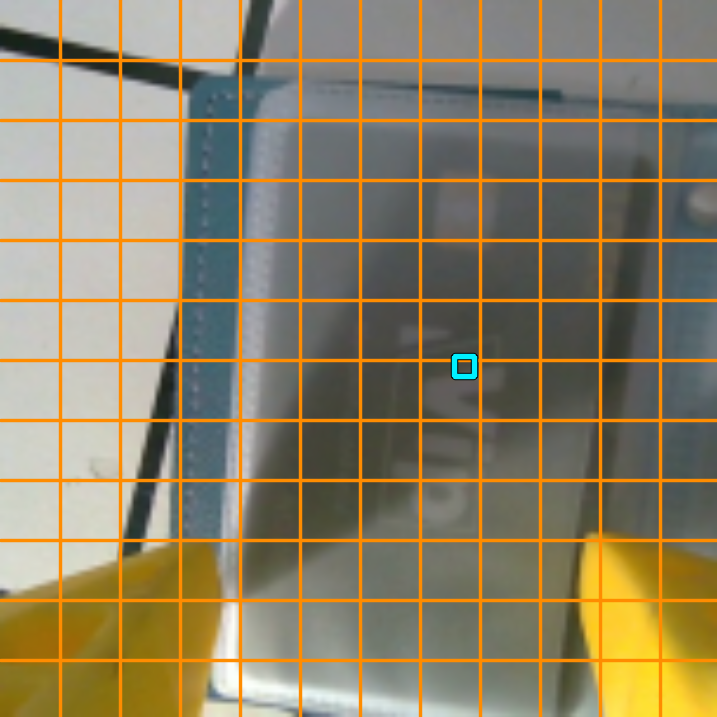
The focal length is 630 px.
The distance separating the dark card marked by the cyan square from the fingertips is 3.2 cm.
